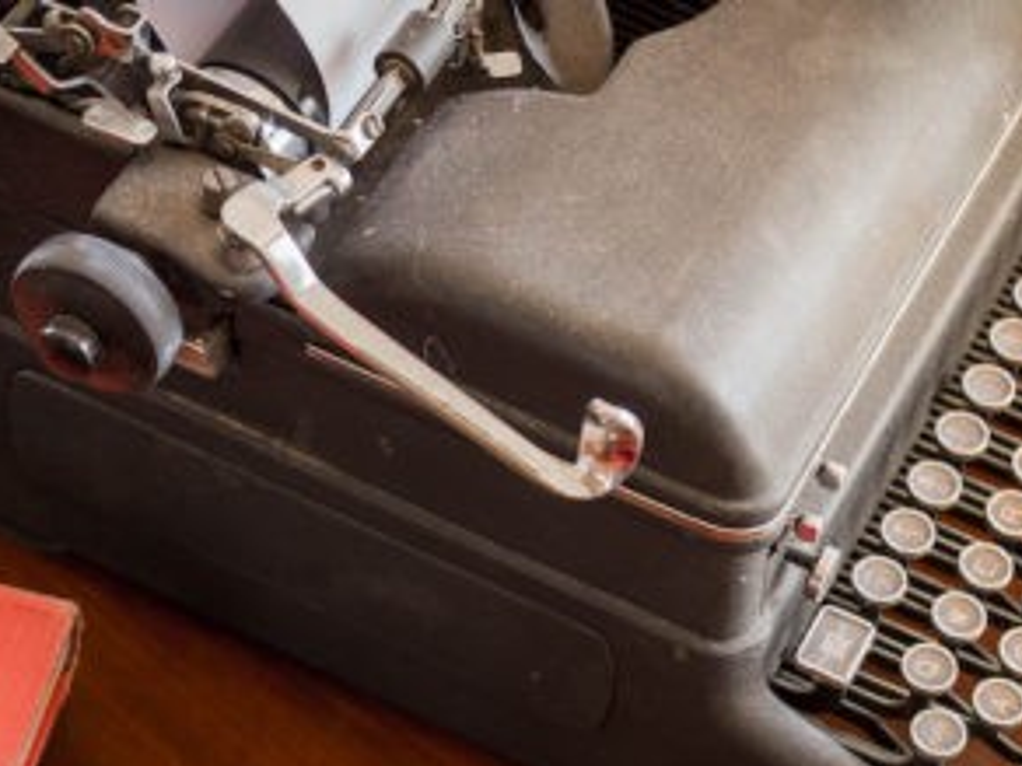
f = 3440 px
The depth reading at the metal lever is 85.9 cm.
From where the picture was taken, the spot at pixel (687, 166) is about 90.6 cm away.
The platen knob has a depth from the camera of 86.9 cm.
